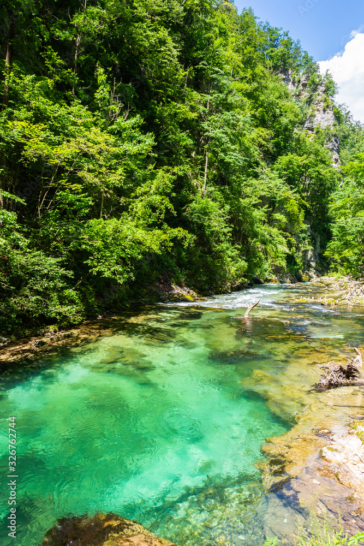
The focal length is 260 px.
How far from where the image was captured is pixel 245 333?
28.3 ft

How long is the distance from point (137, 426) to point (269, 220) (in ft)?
106

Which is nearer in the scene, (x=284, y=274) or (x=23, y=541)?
(x=23, y=541)

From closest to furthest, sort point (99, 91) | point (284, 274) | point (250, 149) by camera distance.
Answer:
point (99, 91) → point (250, 149) → point (284, 274)

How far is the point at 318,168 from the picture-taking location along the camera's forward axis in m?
38.3

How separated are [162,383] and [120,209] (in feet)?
28.2

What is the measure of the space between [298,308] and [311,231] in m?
34.4

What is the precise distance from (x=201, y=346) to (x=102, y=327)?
3.48 m

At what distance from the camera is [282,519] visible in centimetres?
239

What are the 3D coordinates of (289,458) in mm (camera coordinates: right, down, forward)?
(1297, 2241, 3158)

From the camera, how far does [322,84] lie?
5816cm

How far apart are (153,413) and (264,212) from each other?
26418 millimetres

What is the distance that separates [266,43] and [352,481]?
5983 cm

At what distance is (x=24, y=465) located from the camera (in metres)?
3.20

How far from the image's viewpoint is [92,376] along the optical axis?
18.0 ft

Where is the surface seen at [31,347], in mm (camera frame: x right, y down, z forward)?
(-3797, 1885, 6625)

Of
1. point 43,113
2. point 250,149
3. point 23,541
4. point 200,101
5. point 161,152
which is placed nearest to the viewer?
point 23,541

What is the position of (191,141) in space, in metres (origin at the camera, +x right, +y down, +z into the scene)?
(0.66, -8.90, 17.67)

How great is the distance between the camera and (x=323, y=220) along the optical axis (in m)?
44.2

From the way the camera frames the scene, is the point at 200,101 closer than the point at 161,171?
No

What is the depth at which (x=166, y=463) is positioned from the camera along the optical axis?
330cm

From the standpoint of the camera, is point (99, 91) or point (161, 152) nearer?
point (99, 91)

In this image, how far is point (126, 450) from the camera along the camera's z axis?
3.50m
